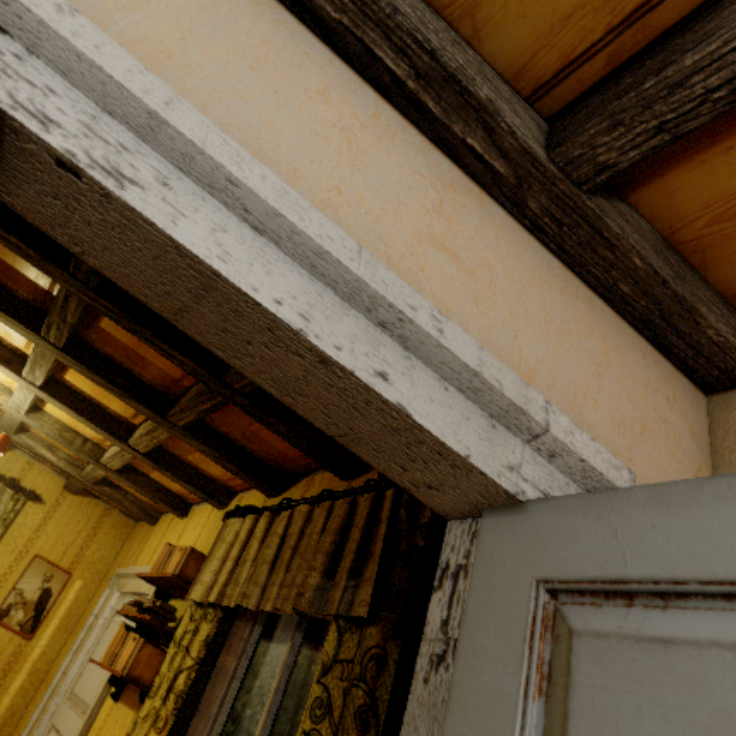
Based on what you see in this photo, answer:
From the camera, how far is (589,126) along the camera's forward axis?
46.0 inches

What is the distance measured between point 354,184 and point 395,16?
14.6 inches

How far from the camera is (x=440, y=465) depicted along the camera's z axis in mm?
1076

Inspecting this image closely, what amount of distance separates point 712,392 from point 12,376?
153 inches

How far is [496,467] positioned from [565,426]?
0.18 m

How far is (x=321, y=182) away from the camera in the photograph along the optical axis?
1.02 meters

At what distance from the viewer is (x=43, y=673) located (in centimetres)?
530

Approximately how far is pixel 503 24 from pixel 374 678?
183cm

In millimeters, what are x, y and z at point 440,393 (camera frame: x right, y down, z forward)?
(125, 40, 1033)

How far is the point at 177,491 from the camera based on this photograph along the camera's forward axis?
4750 mm

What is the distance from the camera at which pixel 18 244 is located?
87.5 inches

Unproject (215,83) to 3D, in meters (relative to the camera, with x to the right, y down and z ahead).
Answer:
(-0.28, -0.52, 0.93)

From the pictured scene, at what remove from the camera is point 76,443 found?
4.40 metres

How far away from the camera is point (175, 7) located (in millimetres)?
922

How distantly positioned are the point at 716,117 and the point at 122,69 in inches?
43.4

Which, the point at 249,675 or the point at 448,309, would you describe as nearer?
the point at 448,309

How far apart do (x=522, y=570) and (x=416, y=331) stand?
17.0 inches

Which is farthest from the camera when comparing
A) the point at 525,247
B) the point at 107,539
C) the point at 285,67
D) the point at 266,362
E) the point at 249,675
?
the point at 107,539

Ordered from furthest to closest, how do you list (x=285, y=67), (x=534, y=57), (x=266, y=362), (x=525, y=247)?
(x=525, y=247), (x=534, y=57), (x=285, y=67), (x=266, y=362)

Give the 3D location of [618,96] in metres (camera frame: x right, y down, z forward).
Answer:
(0.51, -0.56, 1.12)

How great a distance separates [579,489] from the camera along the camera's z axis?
1.19 meters

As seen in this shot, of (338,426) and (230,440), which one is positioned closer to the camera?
(338,426)

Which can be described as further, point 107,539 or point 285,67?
point 107,539
